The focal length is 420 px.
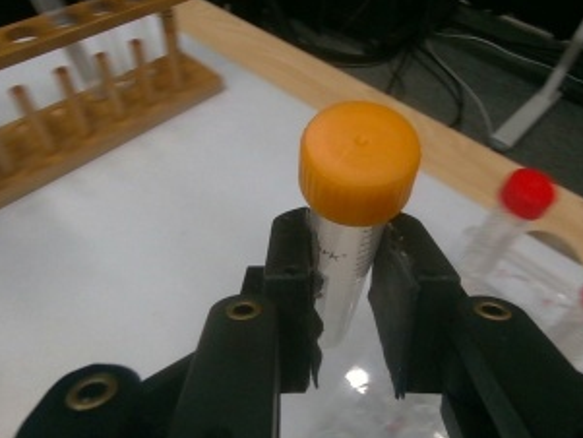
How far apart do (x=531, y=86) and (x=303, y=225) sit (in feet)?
5.788

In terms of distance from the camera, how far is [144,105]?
36.5 centimetres

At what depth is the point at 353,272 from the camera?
3.76 inches

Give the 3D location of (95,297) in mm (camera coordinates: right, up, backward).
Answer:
(-124, -50, -268)

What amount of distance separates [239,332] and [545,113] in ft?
5.447

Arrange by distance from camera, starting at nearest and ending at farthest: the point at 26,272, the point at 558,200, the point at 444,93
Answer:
the point at 26,272 → the point at 558,200 → the point at 444,93

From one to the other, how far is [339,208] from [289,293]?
1.8 cm

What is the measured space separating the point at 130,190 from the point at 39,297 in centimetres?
9.9

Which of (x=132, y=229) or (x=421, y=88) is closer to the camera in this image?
(x=132, y=229)

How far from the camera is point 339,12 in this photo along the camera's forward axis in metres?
1.435

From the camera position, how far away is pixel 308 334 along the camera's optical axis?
78 millimetres

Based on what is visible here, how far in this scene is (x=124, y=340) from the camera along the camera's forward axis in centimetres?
25.2

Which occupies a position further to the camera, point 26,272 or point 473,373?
point 26,272

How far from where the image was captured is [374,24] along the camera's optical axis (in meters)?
1.463

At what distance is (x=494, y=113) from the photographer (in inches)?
55.91

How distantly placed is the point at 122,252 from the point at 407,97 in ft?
4.437

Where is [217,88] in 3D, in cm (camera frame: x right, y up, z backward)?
(-6.9, 12.4, -40.1)

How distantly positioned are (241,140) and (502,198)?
0.789 feet

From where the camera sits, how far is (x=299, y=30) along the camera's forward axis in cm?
152.4

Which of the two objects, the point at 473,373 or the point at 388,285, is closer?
the point at 473,373

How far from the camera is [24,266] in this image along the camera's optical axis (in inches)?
11.01

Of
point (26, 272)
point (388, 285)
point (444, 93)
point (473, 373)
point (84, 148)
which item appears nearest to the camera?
point (473, 373)

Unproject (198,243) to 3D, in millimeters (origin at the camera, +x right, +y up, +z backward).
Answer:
(-65, -17, -298)
